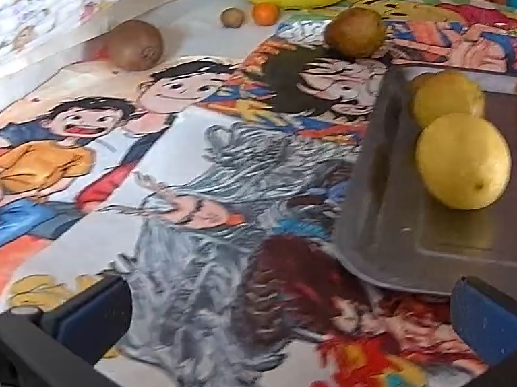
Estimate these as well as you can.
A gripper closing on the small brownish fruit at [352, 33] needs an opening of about 5.8 centimeters.
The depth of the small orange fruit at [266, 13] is 60.4 centimeters.
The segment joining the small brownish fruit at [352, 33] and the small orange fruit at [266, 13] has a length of 15.4 centimeters.
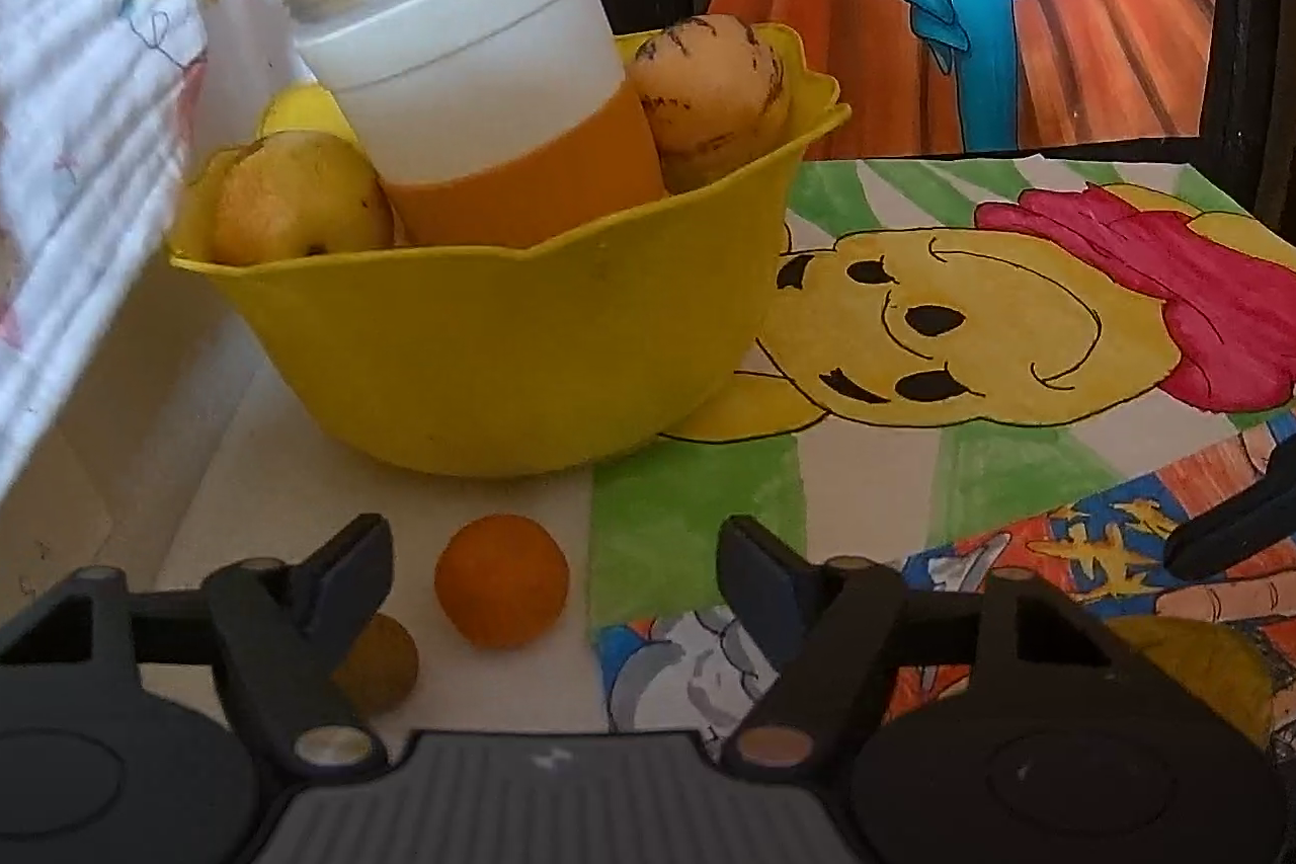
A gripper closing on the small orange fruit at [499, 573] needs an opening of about 3.3 centimeters.
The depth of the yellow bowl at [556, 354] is 17.5 centimeters.
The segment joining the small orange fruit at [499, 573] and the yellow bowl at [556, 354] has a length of 5.5 centimeters.
